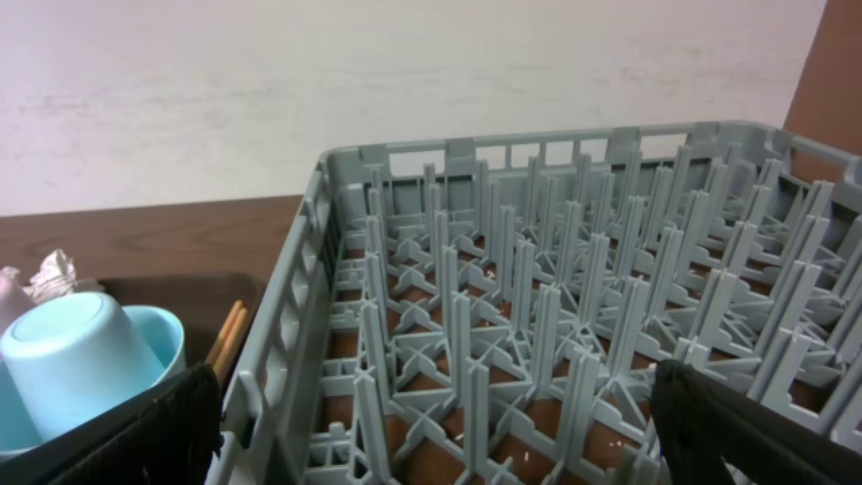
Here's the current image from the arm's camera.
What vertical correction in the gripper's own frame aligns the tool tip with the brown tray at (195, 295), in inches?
down by 5.8 in

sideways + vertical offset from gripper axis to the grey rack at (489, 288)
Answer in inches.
right by 2.1 in / down by 5.2 in

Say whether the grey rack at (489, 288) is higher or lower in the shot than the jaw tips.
higher

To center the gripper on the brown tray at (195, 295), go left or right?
left

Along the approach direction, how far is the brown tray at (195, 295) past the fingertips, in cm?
~28.2 cm

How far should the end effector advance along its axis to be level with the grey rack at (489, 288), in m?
~0.267 m

